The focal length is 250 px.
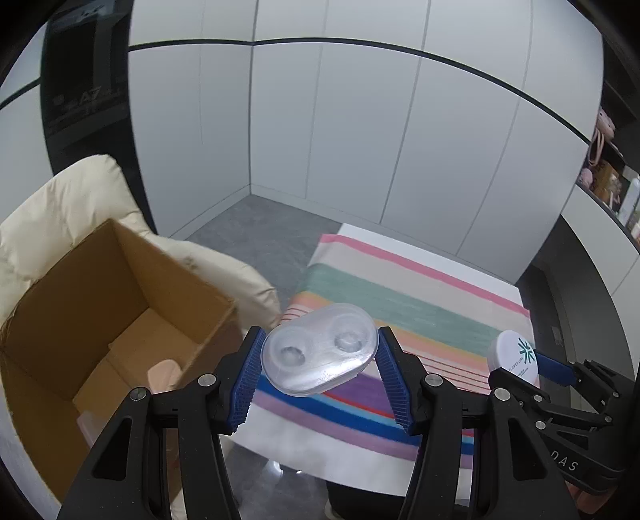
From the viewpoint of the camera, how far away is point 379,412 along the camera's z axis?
301 mm

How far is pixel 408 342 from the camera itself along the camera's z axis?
1.280 ft

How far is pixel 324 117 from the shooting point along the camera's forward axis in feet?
3.47

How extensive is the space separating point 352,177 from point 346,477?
1247 millimetres

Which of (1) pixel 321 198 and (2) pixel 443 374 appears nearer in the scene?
(2) pixel 443 374

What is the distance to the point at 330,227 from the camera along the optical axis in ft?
4.56

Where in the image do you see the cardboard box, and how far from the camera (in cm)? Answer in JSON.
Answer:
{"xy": [120, 304], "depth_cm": 33.1}

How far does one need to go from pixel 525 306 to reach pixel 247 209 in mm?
1845

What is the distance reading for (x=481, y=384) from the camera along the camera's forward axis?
1.088 feet

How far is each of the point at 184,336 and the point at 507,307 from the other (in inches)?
27.96

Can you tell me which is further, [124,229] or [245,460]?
[245,460]

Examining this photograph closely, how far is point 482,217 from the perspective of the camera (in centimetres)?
100.1

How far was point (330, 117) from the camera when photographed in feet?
3.44

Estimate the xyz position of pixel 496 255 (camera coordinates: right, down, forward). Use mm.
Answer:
(965, -79, 1071)

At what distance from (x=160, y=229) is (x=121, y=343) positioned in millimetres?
859

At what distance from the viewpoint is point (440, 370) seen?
35.3cm

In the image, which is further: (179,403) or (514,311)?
(514,311)

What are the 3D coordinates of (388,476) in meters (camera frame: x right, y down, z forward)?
(0.094, 0.276, 0.231)
